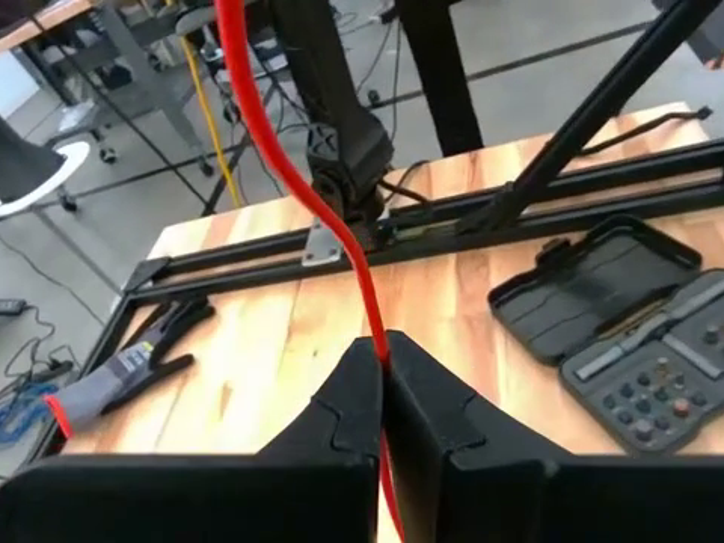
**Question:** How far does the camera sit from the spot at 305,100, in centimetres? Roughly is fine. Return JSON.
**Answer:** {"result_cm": 44}

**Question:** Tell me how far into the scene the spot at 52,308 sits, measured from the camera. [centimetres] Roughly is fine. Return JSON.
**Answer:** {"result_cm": 245}

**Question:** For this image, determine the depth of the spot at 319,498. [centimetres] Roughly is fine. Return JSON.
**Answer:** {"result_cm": 3}

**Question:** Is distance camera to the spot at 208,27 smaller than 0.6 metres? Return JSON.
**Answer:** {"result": false}

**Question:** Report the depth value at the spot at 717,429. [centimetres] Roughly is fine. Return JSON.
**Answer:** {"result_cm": 34}

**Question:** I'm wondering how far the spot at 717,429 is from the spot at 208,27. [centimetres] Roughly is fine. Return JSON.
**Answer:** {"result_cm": 88}

